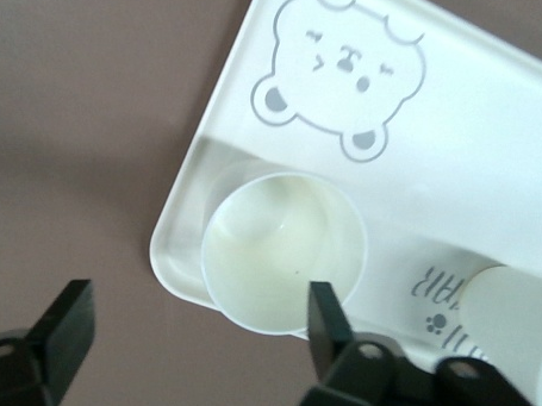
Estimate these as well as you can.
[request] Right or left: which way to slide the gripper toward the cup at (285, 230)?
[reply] I'm going with right.
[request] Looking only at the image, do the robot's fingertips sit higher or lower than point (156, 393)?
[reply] In the image, the robot's fingertips appear higher than point (156, 393).
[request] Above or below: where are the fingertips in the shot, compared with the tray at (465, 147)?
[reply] The fingertips appear below the tray at (465, 147) in the shot.
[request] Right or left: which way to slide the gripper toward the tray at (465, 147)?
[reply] I'm going with right.
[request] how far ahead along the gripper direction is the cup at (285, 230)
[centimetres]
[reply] I'd say 12.1 centimetres.
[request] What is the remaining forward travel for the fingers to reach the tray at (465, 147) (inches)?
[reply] Around 5.6 inches to go.
